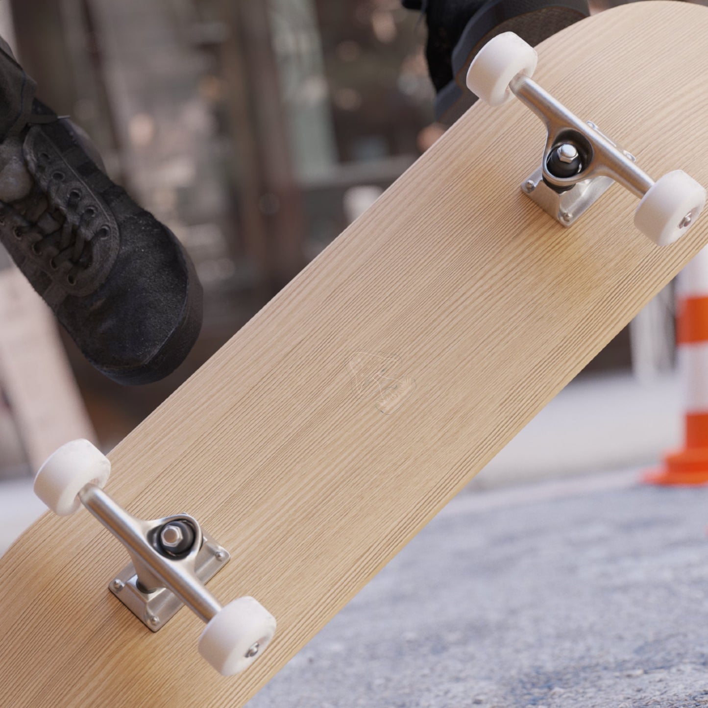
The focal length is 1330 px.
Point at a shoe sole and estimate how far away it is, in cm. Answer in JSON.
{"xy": [173, 342], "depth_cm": 104.3}
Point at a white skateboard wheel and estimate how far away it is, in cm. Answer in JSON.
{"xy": [70, 475], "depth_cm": 89.5}
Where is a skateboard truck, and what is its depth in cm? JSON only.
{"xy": [159, 561], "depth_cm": 90.1}
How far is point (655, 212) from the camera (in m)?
0.915
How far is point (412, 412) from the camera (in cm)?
100.6
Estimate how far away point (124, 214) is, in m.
1.076
